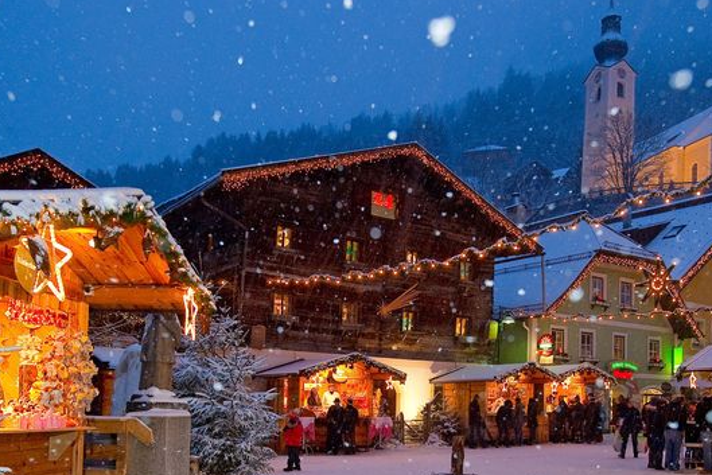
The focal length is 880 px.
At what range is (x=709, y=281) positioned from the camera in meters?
41.4

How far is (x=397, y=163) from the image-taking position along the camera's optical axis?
106 ft

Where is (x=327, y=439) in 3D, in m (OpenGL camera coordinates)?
(-0.76, -5.43, -23.55)

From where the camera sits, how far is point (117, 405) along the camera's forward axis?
627 inches

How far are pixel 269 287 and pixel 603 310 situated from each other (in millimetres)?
16449

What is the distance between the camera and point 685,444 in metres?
19.3

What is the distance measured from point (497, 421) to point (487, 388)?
253cm

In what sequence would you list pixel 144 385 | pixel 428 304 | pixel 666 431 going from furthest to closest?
pixel 428 304
pixel 666 431
pixel 144 385

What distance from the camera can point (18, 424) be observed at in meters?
8.61

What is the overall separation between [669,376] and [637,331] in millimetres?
2940

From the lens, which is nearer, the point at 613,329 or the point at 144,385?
the point at 144,385

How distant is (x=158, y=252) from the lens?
886cm

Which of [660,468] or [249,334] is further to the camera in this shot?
[249,334]

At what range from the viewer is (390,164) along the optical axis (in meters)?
32.0

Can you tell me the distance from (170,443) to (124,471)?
682mm

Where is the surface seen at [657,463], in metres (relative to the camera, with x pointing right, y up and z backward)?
(6.74, -5.06, -19.33)

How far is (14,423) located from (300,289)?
20.4 metres

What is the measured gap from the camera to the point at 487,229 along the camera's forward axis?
34.5 m

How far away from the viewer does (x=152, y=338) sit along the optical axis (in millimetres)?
11351

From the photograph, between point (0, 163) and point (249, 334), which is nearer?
point (0, 163)

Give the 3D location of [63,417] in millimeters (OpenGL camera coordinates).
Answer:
(-2891, -1787, -8775)

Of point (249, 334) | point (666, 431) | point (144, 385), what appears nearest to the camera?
point (144, 385)

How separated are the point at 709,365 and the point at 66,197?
73.1 feet
